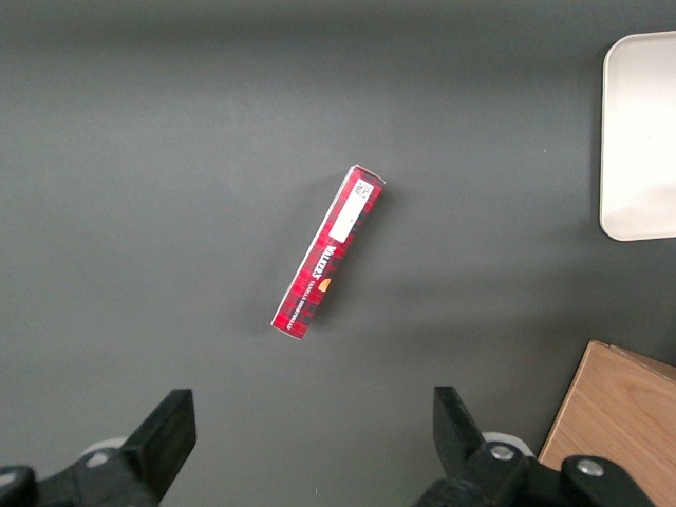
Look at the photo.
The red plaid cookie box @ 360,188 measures 3.9 cm across.
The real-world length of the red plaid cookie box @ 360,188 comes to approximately 21.6 cm.
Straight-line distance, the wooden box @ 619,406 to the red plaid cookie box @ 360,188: 42.2 cm.
